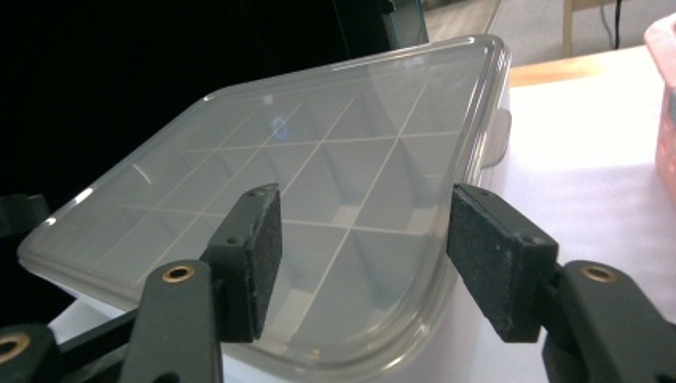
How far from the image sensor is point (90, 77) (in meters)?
0.890

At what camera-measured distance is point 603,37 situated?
1356 millimetres

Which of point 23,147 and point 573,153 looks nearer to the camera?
point 573,153

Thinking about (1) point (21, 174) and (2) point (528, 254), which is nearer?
(2) point (528, 254)

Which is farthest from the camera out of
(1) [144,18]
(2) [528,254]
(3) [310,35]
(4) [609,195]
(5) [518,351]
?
(3) [310,35]

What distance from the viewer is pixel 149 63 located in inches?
40.52

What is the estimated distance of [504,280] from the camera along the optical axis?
7.4 cm

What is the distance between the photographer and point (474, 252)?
0.086 m

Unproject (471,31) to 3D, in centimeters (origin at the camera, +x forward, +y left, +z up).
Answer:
(223.6, -87.0, 103.8)

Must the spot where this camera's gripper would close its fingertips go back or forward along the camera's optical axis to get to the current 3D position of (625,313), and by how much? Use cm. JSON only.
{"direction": "back", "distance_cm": 5.6}

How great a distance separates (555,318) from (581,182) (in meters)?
0.187

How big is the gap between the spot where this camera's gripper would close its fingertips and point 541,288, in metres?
0.055

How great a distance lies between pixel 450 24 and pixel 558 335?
2822 millimetres

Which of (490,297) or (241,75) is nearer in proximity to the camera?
(490,297)

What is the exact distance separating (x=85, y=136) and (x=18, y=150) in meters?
0.141

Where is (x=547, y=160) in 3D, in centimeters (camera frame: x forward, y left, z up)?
(24.0, -14.6, 2.1)

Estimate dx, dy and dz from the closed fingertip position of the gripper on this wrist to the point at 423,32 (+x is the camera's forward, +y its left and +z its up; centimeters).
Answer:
(176.8, -46.1, 86.9)

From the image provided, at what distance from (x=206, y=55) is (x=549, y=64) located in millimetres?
1137

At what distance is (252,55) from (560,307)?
1.388 metres

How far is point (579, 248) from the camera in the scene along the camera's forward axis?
0.183 metres

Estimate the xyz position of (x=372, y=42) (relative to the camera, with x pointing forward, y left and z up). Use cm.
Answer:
(134.1, -13.7, 57.7)

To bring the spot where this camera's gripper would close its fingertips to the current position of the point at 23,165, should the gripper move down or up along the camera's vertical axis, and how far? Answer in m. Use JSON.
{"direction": "up", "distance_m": 0.064}

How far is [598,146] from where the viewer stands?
232 millimetres

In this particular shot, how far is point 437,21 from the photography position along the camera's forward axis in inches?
104.47

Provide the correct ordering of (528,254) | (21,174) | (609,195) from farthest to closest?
(21,174) → (609,195) → (528,254)

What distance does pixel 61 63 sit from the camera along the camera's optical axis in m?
0.837

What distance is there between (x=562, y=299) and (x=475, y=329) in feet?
0.392
